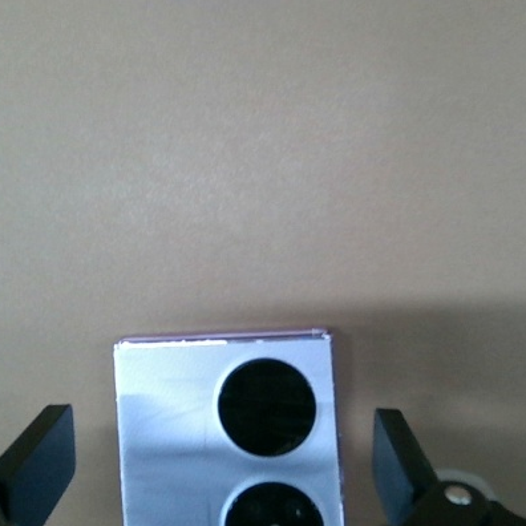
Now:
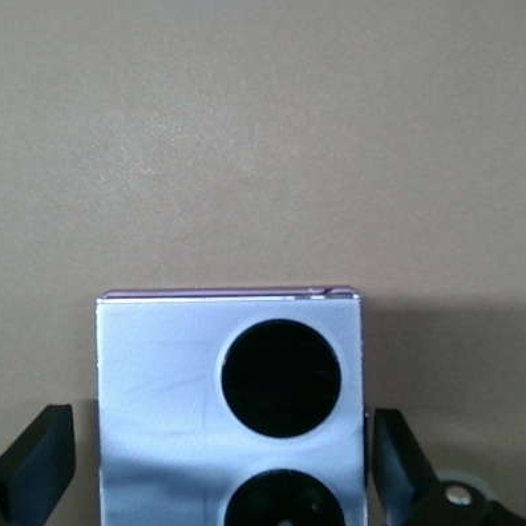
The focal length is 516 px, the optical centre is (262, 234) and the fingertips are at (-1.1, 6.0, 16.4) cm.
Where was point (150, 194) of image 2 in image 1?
[155, 252]
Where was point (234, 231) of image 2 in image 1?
[227, 280]
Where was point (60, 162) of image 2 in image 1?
[77, 226]
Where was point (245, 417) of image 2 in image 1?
[239, 440]
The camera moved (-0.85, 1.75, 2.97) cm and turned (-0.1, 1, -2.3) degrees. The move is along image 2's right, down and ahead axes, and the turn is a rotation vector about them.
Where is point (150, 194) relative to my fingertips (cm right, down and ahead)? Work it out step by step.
In image 1: (155, 252)
Lens distortion: small
Corrected for the turn = (155, 252) rotated by (0.1, -1, 2.3) degrees = (145, 247)
Parallax in y = 247 - 194 = 53 px
Pixels from centre = 247 - 234 = 13 px
Depth = (focal length * move down - pixels from centre * move ahead) / parallax = (516 * 1.75 - 13 * 2.97) / 53 = (903 - 38.61) / 53 = 864.39 / 53 = 16.3 cm
Right of the camera = (x - centre x) * depth / focal length = (150 - 262) * 16.3 / 516 = -3.5 cm
Down from the camera = (y - centre y) * depth / focal length = (194 - 234) * 16.3 / 516 = -1.3 cm
Offset = (right, down, depth) - fingertips = (-3.5, -1.3, 16.3) - (-1.1, 6.0, 16.4) = (-2.4, -7.3, -0.1) cm
Between the fingers? no
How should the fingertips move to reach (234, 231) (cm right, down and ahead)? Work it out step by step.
In image 1: (227, 280)
Lens distortion: small
Corrected for the turn = (227, 280) rotated by (0.1, -1, 2.3) degrees = (216, 278)
Parallax in y = 278 - 231 = 47 px
Pixels from centre = 278 - 234 = 44 px
Depth = (focal length * move down - pixels from centre * move ahead) / parallax = (516 * 1.75 - 44 * 2.97) / 47 = (903 - 130.68) / 47 = 772.32 / 47 = 16.4 cm
Right of the camera = (x - centre x) * depth / focal length = (234 - 262) * 16.4 / 516 = -0.9 cm
Down from the camera = (y - centre y) * depth / focal length = (231 - 234) * 16.4 / 516 = -0.1 cm
Offset = (right, down, depth) - fingertips = (-0.9, -0.1, 16.4) - (-1.1, 6.0, 16.4) = (0.2, -6.1, 0.0) cm
Between the fingers? no
